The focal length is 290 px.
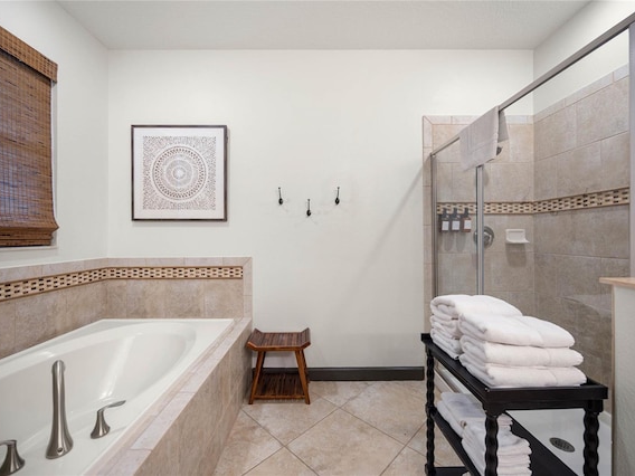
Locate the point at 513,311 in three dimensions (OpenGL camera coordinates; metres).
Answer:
(0.77, -0.29, -1.12)

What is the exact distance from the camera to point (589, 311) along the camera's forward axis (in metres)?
1.47

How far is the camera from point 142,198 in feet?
7.16

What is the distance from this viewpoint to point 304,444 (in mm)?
1533

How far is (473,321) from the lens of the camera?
97 centimetres

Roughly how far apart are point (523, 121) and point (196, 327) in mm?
2486

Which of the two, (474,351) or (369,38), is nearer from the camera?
(474,351)

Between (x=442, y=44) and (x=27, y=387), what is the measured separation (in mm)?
3186

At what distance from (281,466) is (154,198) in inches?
75.4

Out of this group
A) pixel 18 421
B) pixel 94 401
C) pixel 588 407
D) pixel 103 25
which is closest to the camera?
pixel 588 407

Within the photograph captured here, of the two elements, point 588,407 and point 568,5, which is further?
point 568,5

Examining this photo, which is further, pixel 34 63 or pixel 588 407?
pixel 34 63

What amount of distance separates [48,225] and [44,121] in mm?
593

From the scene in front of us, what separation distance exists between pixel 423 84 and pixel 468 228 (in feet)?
3.85

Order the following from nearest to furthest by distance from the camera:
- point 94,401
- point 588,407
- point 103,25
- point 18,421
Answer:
1. point 588,407
2. point 18,421
3. point 94,401
4. point 103,25

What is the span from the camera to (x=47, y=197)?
5.56 ft

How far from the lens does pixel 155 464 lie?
2.93 feet

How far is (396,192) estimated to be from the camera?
220 centimetres

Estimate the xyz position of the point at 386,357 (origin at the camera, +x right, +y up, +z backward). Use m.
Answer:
(0.53, -0.91, -2.19)

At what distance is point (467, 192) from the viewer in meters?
1.82

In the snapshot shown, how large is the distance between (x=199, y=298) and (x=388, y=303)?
1433 mm

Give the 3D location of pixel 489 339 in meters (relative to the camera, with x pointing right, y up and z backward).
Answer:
(0.54, -0.32, -0.90)

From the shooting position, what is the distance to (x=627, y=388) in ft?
2.70
